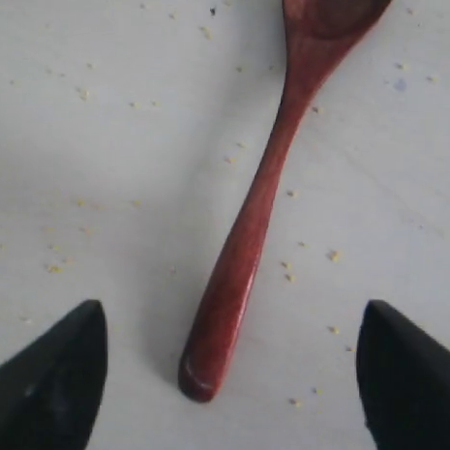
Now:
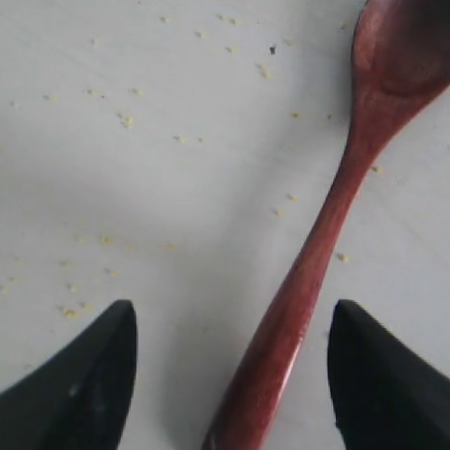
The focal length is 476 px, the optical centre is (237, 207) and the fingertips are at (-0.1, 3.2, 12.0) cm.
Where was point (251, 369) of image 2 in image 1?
[212, 297]
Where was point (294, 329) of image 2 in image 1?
[247, 260]
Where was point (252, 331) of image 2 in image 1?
[211, 267]
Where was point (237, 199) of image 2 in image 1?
[192, 154]
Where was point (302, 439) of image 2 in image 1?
[263, 354]
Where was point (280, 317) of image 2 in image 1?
[233, 253]
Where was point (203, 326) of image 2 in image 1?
[172, 269]
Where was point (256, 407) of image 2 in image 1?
[219, 329]
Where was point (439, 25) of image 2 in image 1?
out of view
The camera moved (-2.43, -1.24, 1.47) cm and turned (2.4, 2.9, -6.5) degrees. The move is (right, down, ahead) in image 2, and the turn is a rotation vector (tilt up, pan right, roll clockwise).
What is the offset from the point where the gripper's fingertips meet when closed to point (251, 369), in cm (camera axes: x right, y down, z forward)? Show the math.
Match in image 1: (212, 297)
Lens distortion: small
Corrected for the turn = (212, 297) rotated by (-2.4, -2.9, 6.5) degrees = (176, 313)
Disparity in x = 176 − 251 = -75 px
Pixels from centre = 176 − 237 = -61 px
Depth = (focal length × move right − pixels from centre × move ahead) ÷ disparity = (476 × (-2.43) − (-61) × 1.47) ÷ (-75) = (-1156.68 − (-89.67)) ÷ (-75) = -1067.01 ÷ (-75) = 14.2 cm
Right of the camera = (x − centre x) × depth ÷ focal length = (251 − 237) × 14.2 ÷ 476 = 0.4 cm
Down from the camera = (y − centre y) × depth ÷ focal length = (369 − 207) × 14.2 ÷ 476 = 4.8 cm
From the fingertips = (right, down, depth) − fingertips = (0.4, 4.8, 14.2) − (-0.1, 3.2, 12.0) = (0.5, 1.6, 2.2) cm
Would closing now pinch that exact spot? no
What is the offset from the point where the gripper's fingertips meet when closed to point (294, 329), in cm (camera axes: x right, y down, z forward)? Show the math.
Match in image 1: (247, 260)
Lens distortion: small
Corrected for the turn = (247, 260) rotated by (-2.4, -2.9, 6.5) degrees = (216, 280)
Disparity in x = 216 − 294 = -78 px
Pixels from centre = 216 − 237 = -21 px
Depth = (focal length × move right − pixels from centre × move ahead) ÷ disparity = (476 × (-2.43) − (-21) × 1.47) ÷ (-78) = (-1156.68 − (-30.87)) ÷ (-78) = -1125.81 ÷ (-78) = 14.4 cm
Right of the camera = (x − centre x) × depth ÷ focal length = (294 − 237) × 14.4 ÷ 476 = 1.7 cm
Down from the camera = (y − centre y) × depth ÷ focal length = (329 − 207) × 14.4 ÷ 476 = 3.7 cm
From the fingertips = (right, down, depth) − fingertips = (1.7, 3.7, 14.4) − (-0.1, 3.2, 12.0) = (1.8, 0.5, 2.4) cm
Would closing now pinch that exact spot? no
